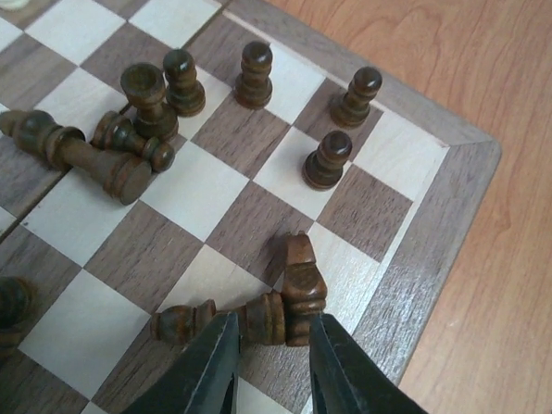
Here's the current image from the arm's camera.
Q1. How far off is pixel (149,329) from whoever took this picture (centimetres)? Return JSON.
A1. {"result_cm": 12.2}

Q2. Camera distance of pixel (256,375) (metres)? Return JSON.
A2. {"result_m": 0.122}

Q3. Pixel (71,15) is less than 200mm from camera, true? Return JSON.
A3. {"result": true}

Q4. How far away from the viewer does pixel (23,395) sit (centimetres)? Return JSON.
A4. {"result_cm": 11.1}

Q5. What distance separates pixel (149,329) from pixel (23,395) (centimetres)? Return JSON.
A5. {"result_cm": 4.1}

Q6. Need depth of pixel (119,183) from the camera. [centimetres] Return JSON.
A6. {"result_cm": 12.1}

